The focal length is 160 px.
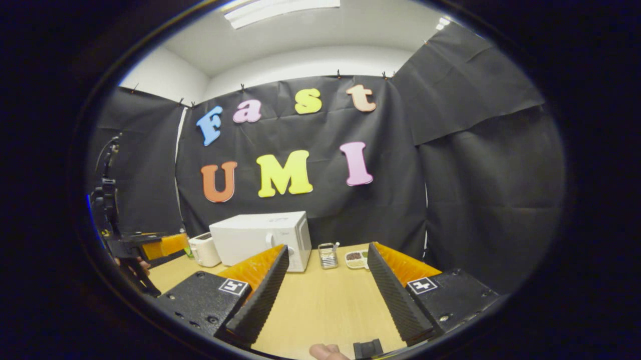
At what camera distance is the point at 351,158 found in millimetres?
918

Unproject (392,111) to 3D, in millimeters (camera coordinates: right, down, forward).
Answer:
(510, -567, 937)

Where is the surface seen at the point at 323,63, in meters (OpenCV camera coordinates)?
(0.034, -1.167, 1.017)

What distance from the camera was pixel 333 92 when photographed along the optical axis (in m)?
0.98

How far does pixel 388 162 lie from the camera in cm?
93.6

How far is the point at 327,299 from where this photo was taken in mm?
367

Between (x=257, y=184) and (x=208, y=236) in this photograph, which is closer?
(x=208, y=236)

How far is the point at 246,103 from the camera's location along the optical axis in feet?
3.17

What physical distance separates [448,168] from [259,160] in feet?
3.65

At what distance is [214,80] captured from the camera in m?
1.33

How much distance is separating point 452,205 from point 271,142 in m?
1.15

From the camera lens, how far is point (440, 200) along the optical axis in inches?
29.21

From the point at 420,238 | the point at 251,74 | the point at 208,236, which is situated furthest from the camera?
the point at 251,74

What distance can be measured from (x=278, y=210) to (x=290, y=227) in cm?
40.9

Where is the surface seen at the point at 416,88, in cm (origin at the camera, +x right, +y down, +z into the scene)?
(60.7, -67.4, 69.8)

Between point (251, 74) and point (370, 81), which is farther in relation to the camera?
point (251, 74)

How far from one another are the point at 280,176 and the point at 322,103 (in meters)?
0.62

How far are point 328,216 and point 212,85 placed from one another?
2193mm

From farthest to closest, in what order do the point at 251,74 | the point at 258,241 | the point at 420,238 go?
the point at 251,74 → the point at 420,238 → the point at 258,241

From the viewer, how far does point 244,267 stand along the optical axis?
9.6 centimetres

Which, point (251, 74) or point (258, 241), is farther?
point (251, 74)

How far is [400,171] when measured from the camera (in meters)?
0.92

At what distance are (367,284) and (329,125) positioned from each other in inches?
38.47
